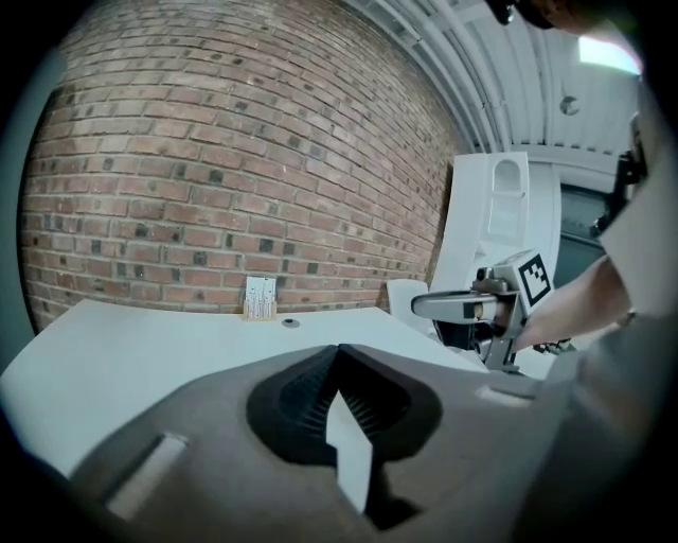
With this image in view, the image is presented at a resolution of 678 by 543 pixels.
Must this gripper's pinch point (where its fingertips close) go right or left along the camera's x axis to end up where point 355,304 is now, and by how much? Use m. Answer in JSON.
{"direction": "right", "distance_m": 0.076}

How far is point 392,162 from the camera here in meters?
0.686

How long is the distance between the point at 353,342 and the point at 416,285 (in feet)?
2.259

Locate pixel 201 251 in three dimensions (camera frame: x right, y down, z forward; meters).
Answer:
(-0.393, -0.049, 0.377)

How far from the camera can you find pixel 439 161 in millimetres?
934

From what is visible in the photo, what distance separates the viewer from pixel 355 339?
488 mm

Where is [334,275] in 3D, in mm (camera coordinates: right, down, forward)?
(-18, 26, 661)

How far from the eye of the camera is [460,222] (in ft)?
3.124

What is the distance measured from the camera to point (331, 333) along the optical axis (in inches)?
19.47

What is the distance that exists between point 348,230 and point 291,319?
0.405 m

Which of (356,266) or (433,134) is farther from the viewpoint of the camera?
(433,134)

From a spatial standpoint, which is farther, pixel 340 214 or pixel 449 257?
pixel 449 257

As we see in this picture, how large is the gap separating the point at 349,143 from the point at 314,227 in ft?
1.218

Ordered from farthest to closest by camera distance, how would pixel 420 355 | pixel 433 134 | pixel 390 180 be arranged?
1. pixel 433 134
2. pixel 390 180
3. pixel 420 355

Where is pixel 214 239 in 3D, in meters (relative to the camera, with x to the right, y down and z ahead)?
(-0.357, -0.086, 0.390)

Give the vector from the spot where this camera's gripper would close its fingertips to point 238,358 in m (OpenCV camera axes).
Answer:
(-0.228, 0.146, 0.183)

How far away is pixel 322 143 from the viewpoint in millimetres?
483

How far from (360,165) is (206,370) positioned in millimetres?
808

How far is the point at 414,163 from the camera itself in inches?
30.85

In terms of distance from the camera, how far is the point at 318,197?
1.756ft

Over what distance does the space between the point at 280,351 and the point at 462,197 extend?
1392 millimetres

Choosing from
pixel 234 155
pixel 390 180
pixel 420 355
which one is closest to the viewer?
pixel 234 155

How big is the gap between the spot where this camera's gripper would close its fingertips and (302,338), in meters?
0.373

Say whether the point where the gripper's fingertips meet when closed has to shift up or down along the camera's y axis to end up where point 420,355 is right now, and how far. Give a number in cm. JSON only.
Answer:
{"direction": "down", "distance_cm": 23.5}

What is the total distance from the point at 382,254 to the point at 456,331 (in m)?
0.627

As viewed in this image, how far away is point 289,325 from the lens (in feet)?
1.594
